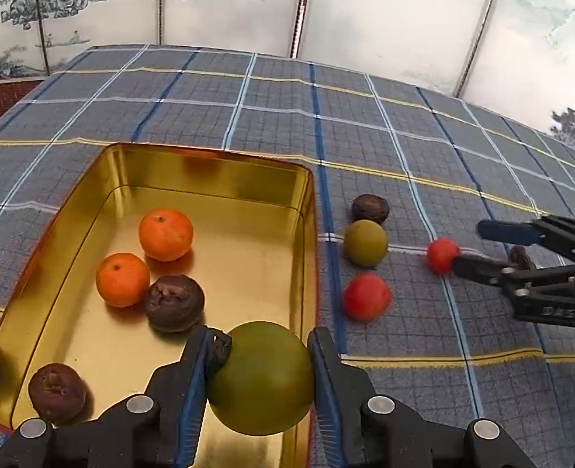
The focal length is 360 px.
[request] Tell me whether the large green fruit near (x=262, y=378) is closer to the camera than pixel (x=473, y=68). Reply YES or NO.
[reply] YES
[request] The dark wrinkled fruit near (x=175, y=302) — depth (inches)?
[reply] 8.3
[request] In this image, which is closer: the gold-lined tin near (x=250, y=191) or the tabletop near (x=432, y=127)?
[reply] gold-lined tin
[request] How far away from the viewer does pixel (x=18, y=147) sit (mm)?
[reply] 328
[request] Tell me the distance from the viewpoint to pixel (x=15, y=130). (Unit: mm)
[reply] 349
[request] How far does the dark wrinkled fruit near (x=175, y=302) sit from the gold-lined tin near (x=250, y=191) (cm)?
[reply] 13.0
